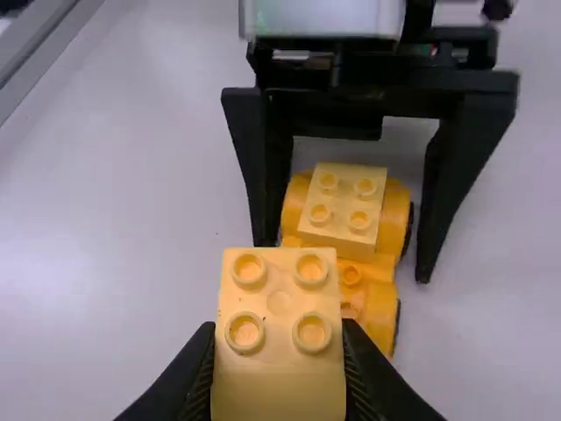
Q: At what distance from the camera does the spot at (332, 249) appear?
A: 0.096 meters.
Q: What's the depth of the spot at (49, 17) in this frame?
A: 0.293 meters.
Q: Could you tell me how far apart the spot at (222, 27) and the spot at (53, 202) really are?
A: 0.196 meters.
